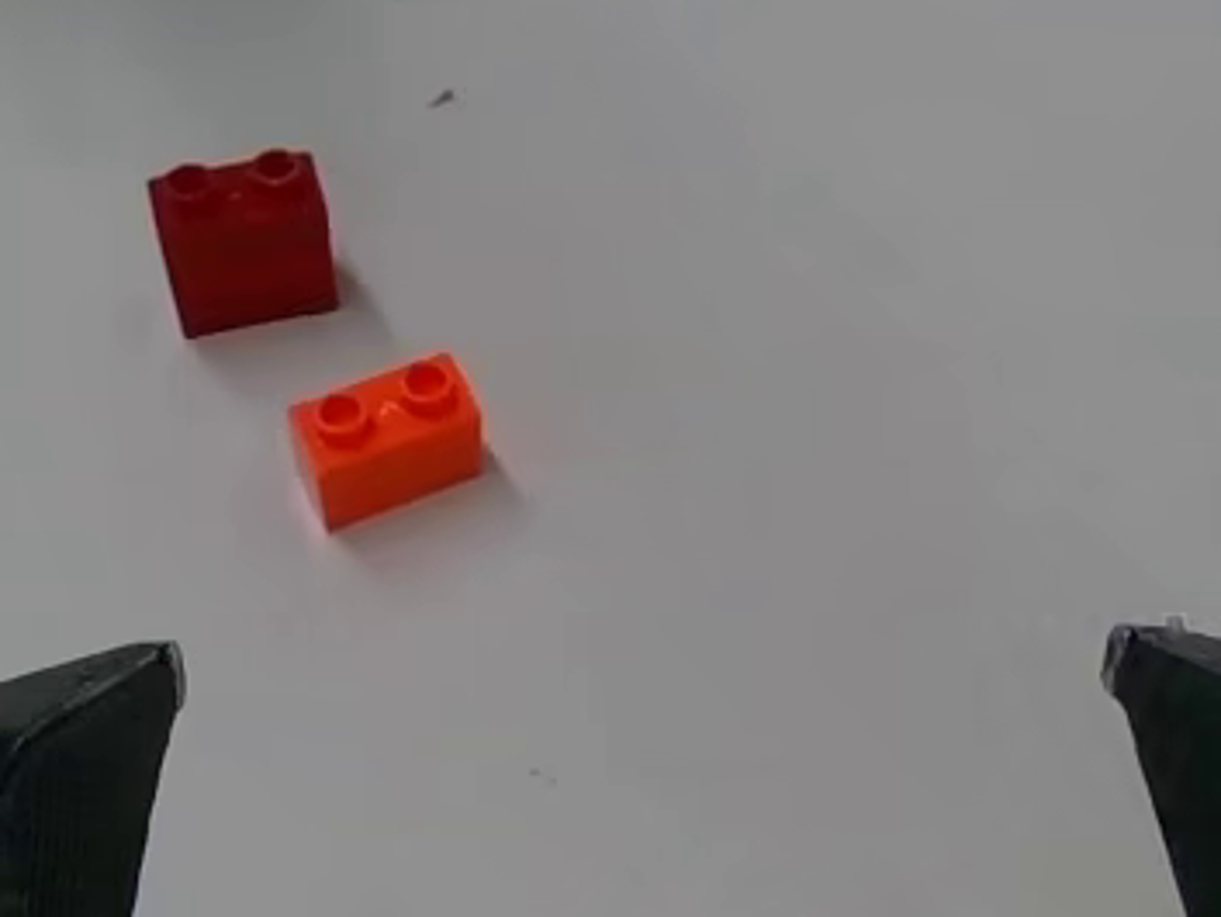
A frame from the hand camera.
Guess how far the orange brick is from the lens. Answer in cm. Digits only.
23.6
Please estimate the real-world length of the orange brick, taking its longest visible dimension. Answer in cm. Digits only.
3.2
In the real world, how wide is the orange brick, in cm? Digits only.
2.3
